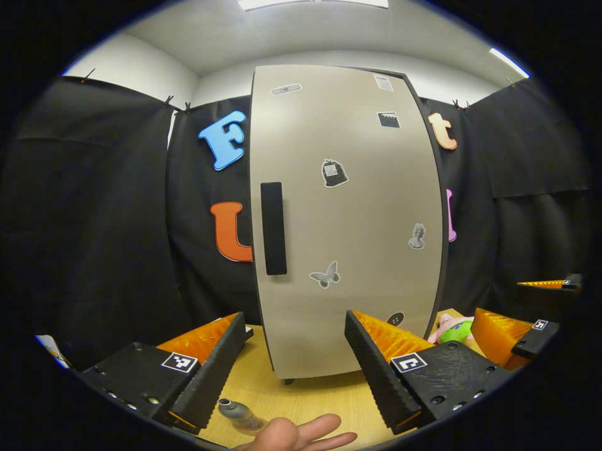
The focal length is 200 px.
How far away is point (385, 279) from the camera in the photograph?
31.7 centimetres

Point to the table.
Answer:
[309, 398]

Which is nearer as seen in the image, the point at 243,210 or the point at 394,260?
the point at 394,260

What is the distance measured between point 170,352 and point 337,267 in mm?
270

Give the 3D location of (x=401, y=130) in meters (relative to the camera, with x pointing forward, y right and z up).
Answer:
(0.316, 0.197, 0.212)

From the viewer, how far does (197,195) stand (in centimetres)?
86.2

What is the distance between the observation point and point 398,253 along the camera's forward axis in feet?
1.045

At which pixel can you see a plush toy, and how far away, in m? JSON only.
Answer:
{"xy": [453, 329], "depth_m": 0.425}

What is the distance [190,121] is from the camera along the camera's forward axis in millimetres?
891

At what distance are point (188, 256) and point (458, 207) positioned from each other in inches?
54.12

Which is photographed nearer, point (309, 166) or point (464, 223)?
point (309, 166)

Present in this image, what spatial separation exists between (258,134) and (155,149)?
0.844 metres

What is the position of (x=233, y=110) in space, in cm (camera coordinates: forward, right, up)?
(90.5, -37.6, 73.2)

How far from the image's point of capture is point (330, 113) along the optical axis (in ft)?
0.995

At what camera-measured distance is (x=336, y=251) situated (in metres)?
0.305

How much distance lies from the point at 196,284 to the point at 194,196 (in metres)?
0.485

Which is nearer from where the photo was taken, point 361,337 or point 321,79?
point 361,337

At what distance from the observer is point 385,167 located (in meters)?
0.314

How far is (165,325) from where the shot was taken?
707mm
